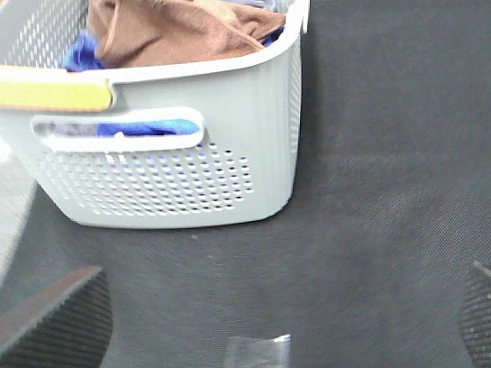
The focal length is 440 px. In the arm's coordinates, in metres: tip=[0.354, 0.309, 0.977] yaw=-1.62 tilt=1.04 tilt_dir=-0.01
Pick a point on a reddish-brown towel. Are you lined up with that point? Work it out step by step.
Reddish-brown towel: at (172, 24)
Where the gripper would land if lowered straight down: below the image
Error right in the image ~ -0.123 m
Error up in the image ~ 0.358 m
Image right, in the arm's axes = (cos(yaw), sin(yaw)) = (cos(-1.62), sin(-1.62)) = (-0.049, -0.999)
Image up, in the arm's axes = (-sin(yaw), cos(yaw)) = (0.999, -0.049)
Move = error right * image right + error up * image up = -0.123 * (-0.049, -0.999) + 0.358 * (0.999, -0.049) = (0.364, 0.105) m
New position = tip + move = (0.354, 0.309) + (0.364, 0.105) = (0.718, 0.414) m
Distance to move = sqrt(0.364**2 + 0.105**2) = 0.379 m
Lined up (within 0.02 m)? 0.379 >= 0.02, so no
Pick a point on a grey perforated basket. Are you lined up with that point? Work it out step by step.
Grey perforated basket: at (244, 137)
Where the gripper would land if lowered straight down: below the image
Error right in the image ~ -0.037 m
Error up in the image ~ 0.181 m
Image right, in the arm's axes = (cos(yaw), sin(yaw)) = (cos(-1.62), sin(-1.62)) = (-0.049, -0.999)
Image up, in the arm's axes = (-sin(yaw), cos(yaw)) = (0.999, -0.049)
Move = error right * image right + error up * image up = -0.037 * (-0.049, -0.999) + 0.181 * (0.999, -0.049) = (0.183, 0.028) m
New position = tip + move = (0.354, 0.309) + (0.183, 0.028) = (0.537, 0.337) m
Distance to move = sqrt(0.183**2 + 0.028**2) = 0.185 m
Lined up (within 0.02 m)? 0.185 >= 0.02, so no
